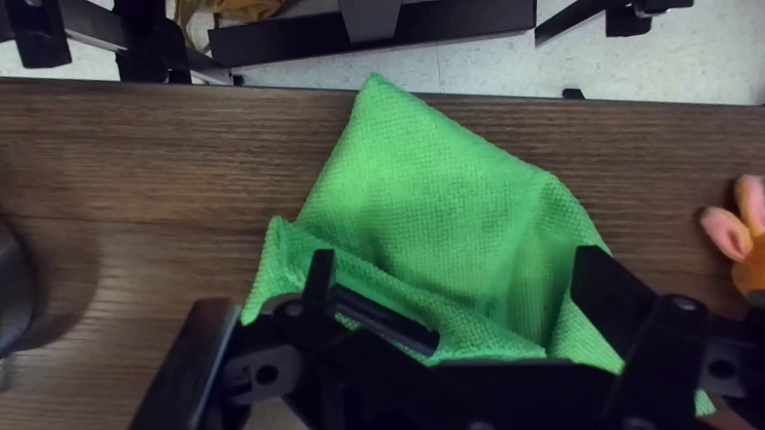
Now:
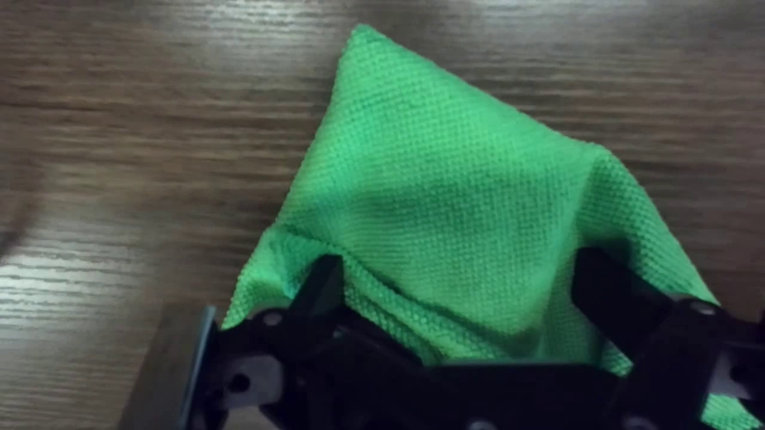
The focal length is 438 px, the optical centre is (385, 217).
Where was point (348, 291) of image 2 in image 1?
hidden
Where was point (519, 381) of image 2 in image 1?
on the gripper
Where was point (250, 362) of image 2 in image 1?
on the gripper
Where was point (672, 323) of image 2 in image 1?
on the gripper
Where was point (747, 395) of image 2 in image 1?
on the gripper
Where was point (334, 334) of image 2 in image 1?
on the gripper
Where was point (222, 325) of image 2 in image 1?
on the gripper
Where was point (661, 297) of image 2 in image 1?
on the gripper
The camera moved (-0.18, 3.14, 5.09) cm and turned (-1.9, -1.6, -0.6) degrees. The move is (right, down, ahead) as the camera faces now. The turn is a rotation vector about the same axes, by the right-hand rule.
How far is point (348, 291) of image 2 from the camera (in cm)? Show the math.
Same point in image 1: hidden, so can't triangulate
Depth ≈ 15.3 cm
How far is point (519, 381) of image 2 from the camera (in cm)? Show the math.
Same point in image 1: it moves with the camera, so can't triangulate
Depth ≈ 9.1 cm
